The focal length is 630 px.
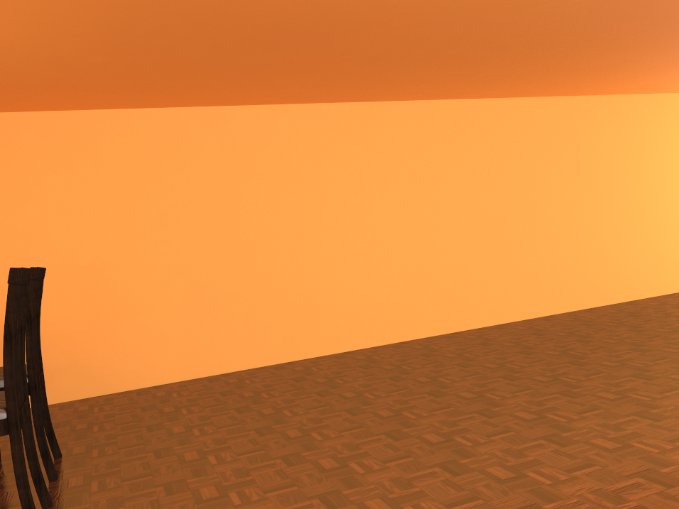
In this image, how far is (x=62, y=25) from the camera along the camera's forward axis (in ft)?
7.92

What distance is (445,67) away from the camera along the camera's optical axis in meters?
3.70

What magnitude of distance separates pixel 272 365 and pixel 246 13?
2.35 m

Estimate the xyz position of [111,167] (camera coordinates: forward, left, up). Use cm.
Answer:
(381, 138, 53)

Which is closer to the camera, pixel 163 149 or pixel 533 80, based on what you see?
pixel 163 149

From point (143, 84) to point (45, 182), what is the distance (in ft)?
2.95

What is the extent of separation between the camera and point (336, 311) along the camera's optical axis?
4.32 metres

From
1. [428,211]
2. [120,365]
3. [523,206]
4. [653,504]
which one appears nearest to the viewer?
[653,504]

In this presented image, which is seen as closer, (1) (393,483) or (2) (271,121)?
(1) (393,483)

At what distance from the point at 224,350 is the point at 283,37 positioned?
2048mm

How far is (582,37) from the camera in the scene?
3.40 meters

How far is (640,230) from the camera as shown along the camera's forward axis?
17.4 ft

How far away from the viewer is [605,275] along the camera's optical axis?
16.9 ft

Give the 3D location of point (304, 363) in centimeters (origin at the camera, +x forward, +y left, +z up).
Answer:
(410, 23, -71)

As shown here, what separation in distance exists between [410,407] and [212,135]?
87.0 inches

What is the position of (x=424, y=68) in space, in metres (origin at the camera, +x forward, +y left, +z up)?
(3.68, -0.50, 1.09)

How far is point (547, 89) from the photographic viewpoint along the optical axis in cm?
471

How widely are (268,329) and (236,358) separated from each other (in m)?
0.28

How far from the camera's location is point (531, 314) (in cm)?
489

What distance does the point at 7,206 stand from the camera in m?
3.61

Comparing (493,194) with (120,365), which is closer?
(120,365)

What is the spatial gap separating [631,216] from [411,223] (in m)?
2.06

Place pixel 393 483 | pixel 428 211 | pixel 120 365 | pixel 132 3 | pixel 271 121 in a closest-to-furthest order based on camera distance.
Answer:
pixel 393 483
pixel 132 3
pixel 120 365
pixel 271 121
pixel 428 211
